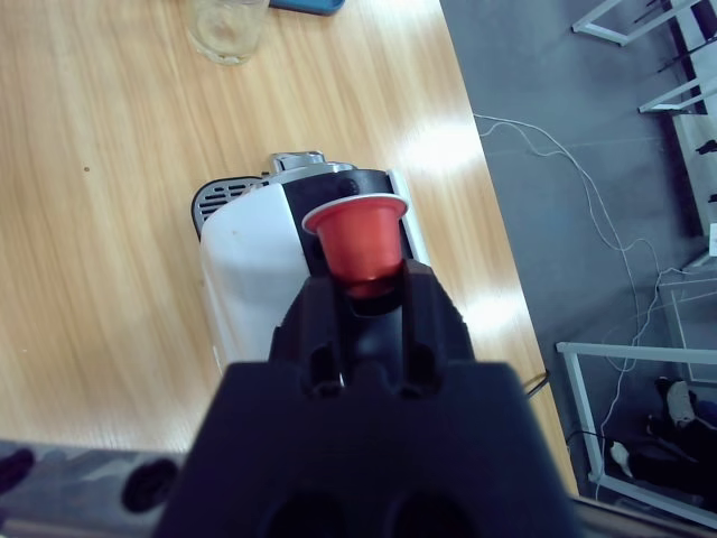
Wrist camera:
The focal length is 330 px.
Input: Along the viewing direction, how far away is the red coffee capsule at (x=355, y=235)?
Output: 10.7 centimetres
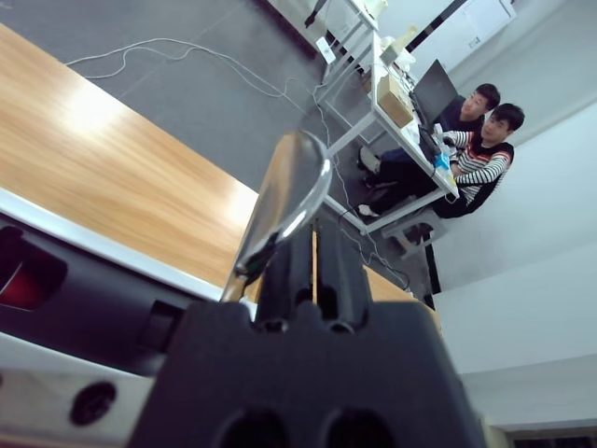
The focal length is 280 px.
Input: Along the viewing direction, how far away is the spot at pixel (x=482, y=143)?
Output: 196.6 centimetres
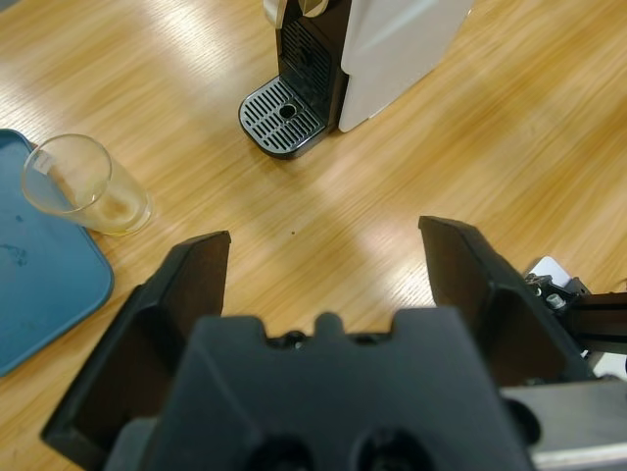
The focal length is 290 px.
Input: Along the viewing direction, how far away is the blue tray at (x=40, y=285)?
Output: 29.4 centimetres
